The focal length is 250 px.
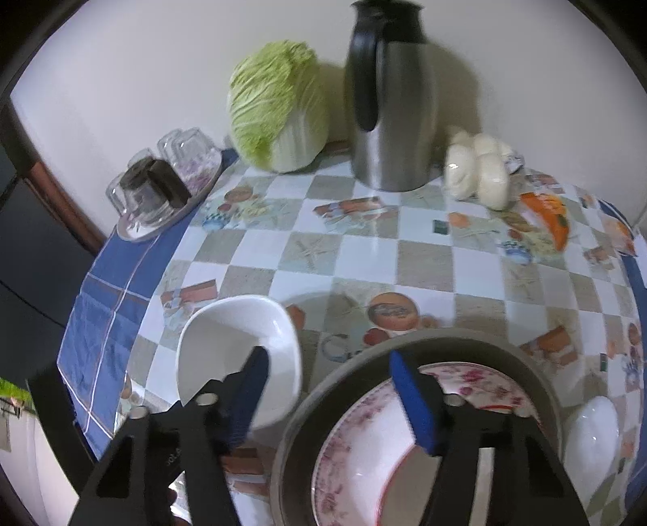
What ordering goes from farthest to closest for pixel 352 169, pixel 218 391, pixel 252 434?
1. pixel 352 169
2. pixel 252 434
3. pixel 218 391

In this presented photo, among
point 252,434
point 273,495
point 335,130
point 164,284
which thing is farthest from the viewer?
point 335,130

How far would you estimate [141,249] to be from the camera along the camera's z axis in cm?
34.6

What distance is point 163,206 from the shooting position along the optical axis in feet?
1.159

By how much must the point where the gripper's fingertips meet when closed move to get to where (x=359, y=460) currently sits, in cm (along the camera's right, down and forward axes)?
(2.2, 9.1, 1.9)

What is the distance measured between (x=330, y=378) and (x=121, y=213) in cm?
54.7

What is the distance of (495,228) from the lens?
0.274 metres

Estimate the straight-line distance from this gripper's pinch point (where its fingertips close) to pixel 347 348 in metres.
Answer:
0.105

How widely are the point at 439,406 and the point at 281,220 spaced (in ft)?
0.979

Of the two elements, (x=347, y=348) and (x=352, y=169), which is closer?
(x=347, y=348)

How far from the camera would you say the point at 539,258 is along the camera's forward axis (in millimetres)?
243

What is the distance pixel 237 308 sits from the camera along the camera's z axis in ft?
0.672

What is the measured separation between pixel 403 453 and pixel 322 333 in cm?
13.6

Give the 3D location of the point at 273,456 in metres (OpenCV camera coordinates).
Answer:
(-0.050, 0.158, 0.186)

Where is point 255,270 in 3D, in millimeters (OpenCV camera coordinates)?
(-86, -18, 287)

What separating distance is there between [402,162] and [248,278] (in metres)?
0.248

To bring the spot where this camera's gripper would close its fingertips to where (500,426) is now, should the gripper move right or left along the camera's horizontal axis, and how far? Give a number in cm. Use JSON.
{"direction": "right", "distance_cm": 5.8}

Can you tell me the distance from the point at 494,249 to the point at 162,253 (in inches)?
18.67

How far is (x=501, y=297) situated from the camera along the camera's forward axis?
230mm

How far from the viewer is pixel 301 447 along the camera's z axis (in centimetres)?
13.9

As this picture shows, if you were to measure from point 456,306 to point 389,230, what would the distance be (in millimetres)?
122

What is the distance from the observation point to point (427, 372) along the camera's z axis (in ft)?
0.515

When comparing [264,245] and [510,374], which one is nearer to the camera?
[510,374]

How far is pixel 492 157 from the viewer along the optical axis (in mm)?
248

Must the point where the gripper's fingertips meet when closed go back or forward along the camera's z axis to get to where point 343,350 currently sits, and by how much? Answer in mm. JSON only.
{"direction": "forward", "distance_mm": 101}

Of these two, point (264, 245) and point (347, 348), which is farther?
point (264, 245)

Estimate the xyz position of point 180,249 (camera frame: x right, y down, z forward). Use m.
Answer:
(-0.221, -0.055, 0.325)
